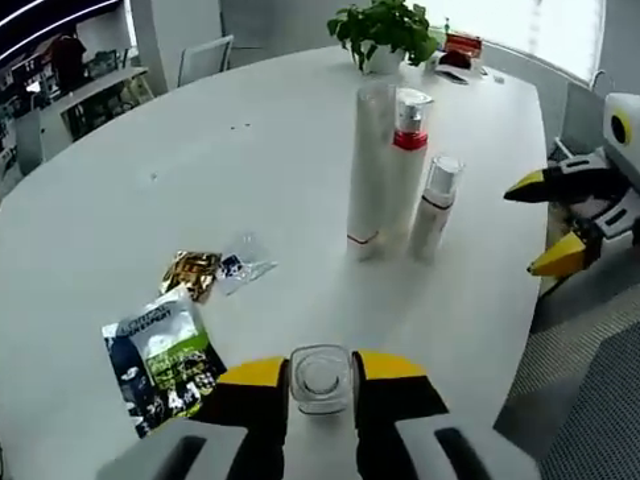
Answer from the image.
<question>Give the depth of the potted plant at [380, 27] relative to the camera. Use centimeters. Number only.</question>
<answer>67.9</answer>
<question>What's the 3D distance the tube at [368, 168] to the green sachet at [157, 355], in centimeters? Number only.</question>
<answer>26.3</answer>
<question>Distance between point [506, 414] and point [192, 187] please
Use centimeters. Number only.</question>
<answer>51.2</answer>
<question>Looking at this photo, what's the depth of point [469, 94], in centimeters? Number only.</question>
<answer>76.9</answer>
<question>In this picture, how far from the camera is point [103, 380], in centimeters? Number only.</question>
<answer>20.0</answer>
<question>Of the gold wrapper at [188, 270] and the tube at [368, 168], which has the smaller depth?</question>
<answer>tube</answer>
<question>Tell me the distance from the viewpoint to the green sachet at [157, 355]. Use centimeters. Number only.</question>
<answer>22.4</answer>
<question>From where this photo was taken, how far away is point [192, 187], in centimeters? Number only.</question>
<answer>40.9</answer>
